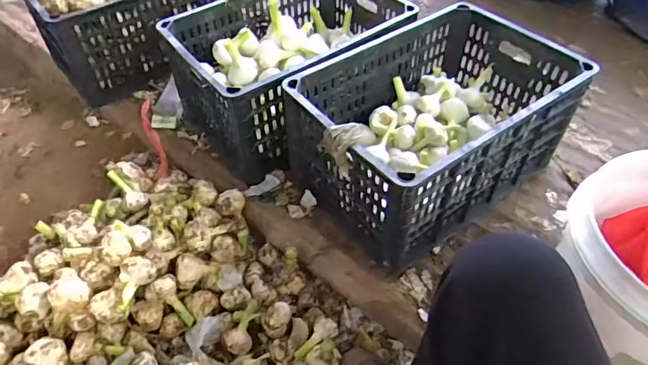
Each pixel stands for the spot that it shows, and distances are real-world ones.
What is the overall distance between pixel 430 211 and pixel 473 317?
36.0 cm

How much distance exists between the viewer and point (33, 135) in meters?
1.23

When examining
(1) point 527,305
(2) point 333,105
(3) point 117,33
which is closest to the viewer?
(1) point 527,305

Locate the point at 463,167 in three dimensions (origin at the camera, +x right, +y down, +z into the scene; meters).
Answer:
(0.215, -0.022, 0.691)

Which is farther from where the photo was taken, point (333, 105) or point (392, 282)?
point (333, 105)

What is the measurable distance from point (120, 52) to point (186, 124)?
247 mm

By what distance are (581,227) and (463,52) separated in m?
0.59

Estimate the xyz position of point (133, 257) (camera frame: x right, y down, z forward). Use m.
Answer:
(-0.313, 0.124, 0.719)

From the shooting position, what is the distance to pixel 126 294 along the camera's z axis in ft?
2.28

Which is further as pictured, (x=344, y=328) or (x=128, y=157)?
(x=128, y=157)

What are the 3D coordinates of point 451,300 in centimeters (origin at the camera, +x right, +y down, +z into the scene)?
(10.8, 10.1, 37.7)

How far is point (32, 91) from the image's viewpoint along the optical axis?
4.700 feet

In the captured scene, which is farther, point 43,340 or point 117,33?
point 117,33

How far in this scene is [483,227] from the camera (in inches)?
34.29

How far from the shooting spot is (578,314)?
13.82 inches

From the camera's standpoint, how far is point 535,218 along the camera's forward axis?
879 millimetres

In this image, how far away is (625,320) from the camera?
0.47 metres

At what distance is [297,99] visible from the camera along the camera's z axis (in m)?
0.72

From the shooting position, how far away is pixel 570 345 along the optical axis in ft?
1.15

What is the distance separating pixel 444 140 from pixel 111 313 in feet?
2.15

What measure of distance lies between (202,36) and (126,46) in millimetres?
240

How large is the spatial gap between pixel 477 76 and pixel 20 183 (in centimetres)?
114.0

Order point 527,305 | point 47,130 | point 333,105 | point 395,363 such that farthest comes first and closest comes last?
point 47,130 > point 333,105 > point 395,363 > point 527,305
